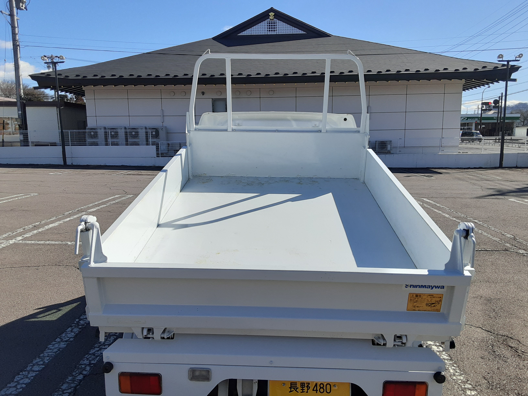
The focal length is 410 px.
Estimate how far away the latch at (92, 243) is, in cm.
147.0
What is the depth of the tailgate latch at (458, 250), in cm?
143.1
